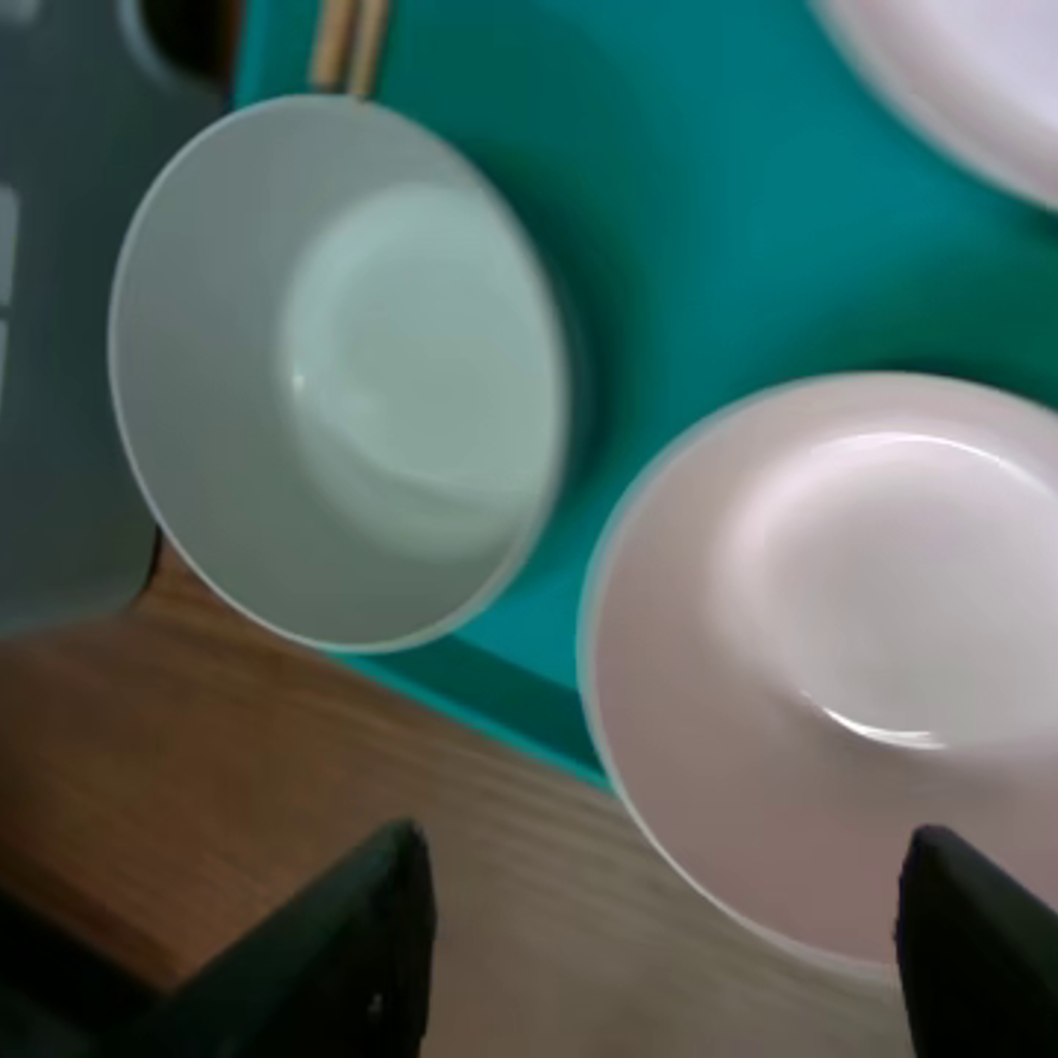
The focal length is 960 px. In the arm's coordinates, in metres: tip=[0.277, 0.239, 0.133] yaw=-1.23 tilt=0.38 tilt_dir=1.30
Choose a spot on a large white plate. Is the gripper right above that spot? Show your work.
Large white plate: at (909, 621)
Going straight down, the gripper lands at: (843, 566)
Offset right in the image ≈ 0.015 m
Offset up in the image ≈ -0.012 m
Image right, in the arm's axes = (cos(yaw), sin(yaw)) = (cos(-1.23), sin(-1.23)) = (0.334, -0.942)
Image up, in the arm's axes = (-sin(yaw), cos(yaw)) = (0.942, 0.334)
Move = offset right × image right + offset up × image up = 0.015 × (0.334, -0.942) + (-0.012) × (0.942, 0.334) = (-0.006, -0.018) m
New position = tip + move = (0.277, 0.239) + (-0.006, -0.018) = (0.271, 0.221) m
Distance to move = √((-0.006)² + (-0.018)²) = 0.019 m
Lined up (within 0.02 m)? 0.019 < 0.02, so yes
